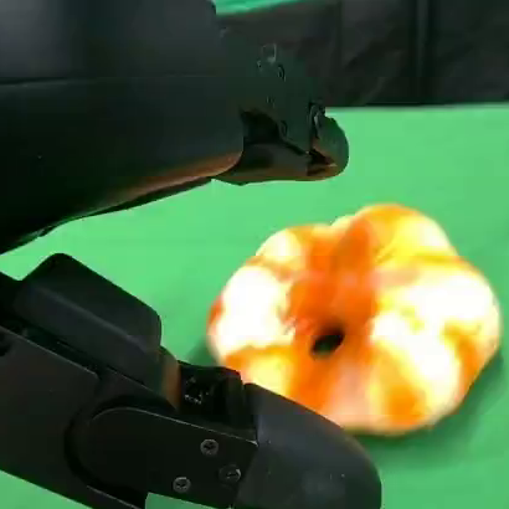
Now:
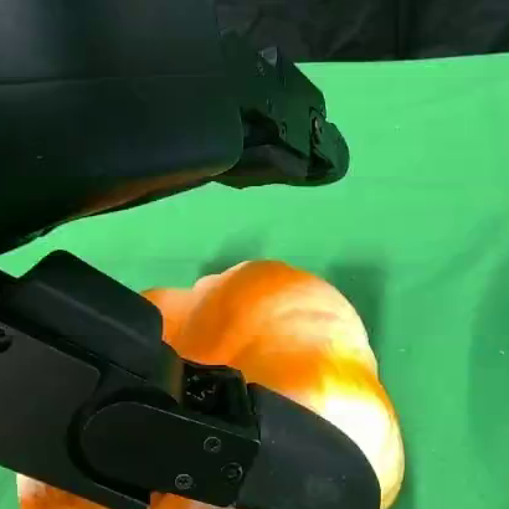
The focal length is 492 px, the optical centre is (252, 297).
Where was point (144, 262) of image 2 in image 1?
[249, 240]
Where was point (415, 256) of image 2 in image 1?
[472, 231]
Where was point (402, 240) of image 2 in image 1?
[460, 222]
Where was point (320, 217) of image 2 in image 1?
hidden
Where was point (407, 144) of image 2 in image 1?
[450, 163]
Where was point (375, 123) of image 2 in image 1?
[420, 150]
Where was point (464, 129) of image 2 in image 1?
[495, 154]
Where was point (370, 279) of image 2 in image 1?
hidden
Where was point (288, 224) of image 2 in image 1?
hidden
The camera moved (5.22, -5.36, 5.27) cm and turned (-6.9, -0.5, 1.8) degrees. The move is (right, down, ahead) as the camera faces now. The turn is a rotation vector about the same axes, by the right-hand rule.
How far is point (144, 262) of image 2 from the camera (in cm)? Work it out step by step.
In image 1: (249, 240)
Lens distortion: small
Without the rotation = (249, 240) rotated by (6.9, 0.5, -1.8) degrees = (251, 179)
Parallax in x = 251 − 144 = 107 px
Pixels from centre = 251 − 252 = -1 px
Depth = (focal length × move right − pixels from centre × move ahead) / parallax = (492 × 5.22 − (-1) × 5.27) / 107 = (2568.24 − (-5.27)) / 107 = 2573.51 / 107 = 24.1 cm
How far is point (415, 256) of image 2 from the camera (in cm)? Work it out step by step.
In image 1: (472, 231)
Lens distortion: small
Without the rotation = (472, 231) rotated by (6.9, 0.5, -1.8) degrees = (480, 162)
Parallax in y = 162 − 256 = -94 px
Pixels from centre = 162 − 297 = -135 px
Depth = (focal length × move down − pixels from centre × move ahead) / parallax = (492 × (-5.36) − (-135) × 5.27) / (-94) = (-2637.12 − (-711.45)) / (-94) = -1925.67 / (-94) = 20.5 cm
